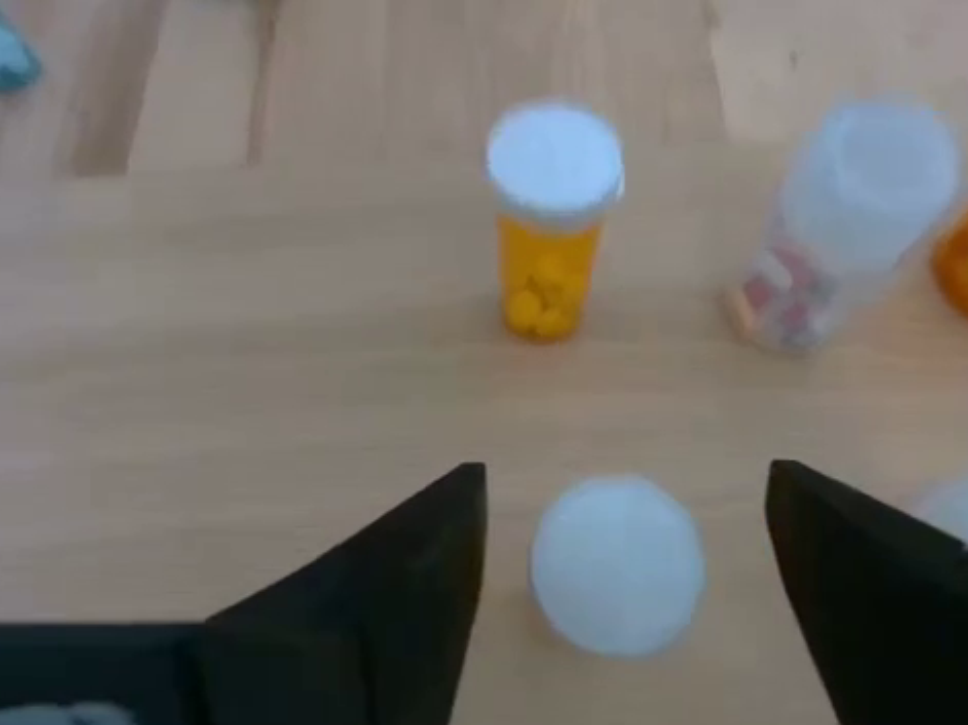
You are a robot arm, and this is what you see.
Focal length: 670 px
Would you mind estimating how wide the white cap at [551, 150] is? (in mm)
~26 mm
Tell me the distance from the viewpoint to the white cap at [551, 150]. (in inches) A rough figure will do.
~5 in
